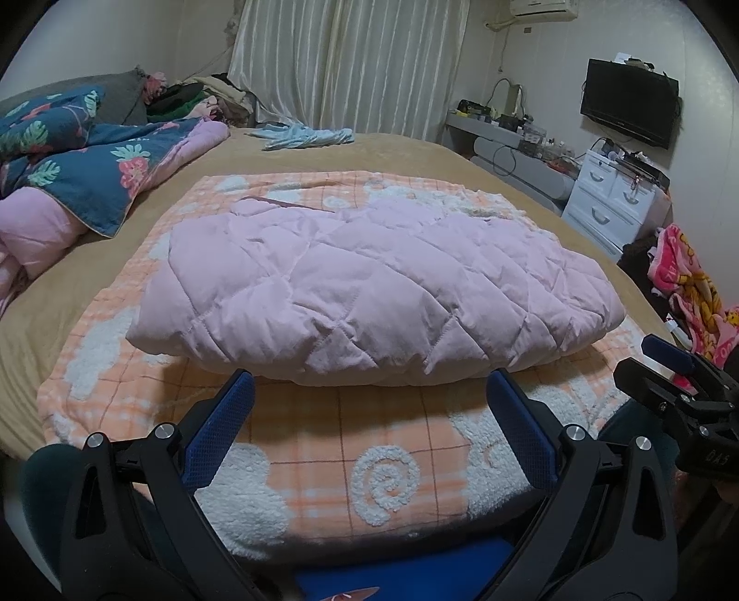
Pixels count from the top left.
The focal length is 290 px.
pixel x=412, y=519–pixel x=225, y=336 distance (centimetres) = 21.8
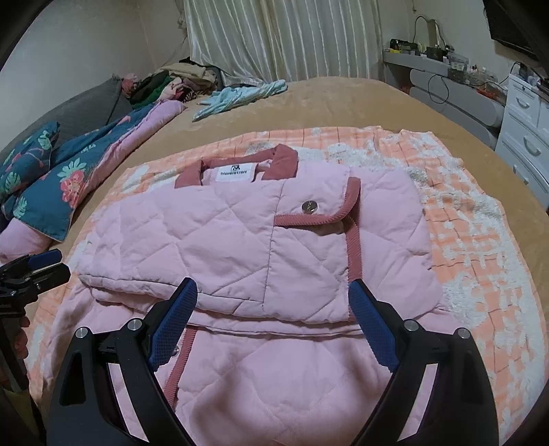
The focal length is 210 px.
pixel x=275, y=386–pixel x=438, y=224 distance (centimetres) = 28.2
